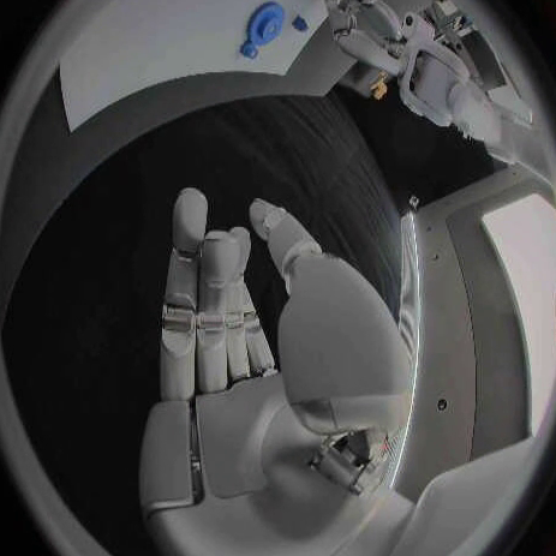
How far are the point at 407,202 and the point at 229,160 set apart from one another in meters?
3.04

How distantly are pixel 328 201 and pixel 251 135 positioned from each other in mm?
559

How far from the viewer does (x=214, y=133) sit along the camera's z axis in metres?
0.58

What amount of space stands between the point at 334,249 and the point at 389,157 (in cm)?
229.7

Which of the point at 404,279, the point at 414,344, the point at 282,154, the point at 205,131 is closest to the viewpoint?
the point at 205,131

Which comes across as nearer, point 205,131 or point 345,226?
point 205,131

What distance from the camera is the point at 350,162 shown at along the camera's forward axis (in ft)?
4.42

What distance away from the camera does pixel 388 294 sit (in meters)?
1.29

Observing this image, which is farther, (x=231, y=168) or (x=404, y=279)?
(x=404, y=279)

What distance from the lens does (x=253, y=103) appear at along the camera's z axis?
0.76 m

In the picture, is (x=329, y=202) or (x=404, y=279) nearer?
(x=329, y=202)

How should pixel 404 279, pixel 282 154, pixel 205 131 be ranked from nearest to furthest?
pixel 205 131
pixel 282 154
pixel 404 279

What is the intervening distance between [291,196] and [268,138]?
12.00 inches

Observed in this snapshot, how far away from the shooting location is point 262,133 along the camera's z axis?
747 mm

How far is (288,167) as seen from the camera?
0.81 metres

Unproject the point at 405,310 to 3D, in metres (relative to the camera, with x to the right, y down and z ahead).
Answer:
(1.343, 0.271, 1.394)

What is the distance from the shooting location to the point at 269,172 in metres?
0.72

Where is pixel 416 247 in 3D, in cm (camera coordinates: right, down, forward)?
(201.3, -35.5, 185.2)

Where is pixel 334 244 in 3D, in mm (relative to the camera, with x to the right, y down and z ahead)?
(329, -157, 907)

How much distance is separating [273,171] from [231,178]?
0.786 ft

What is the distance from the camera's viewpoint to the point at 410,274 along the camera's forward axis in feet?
5.47

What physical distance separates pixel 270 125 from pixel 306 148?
282mm

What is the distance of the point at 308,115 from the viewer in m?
1.08
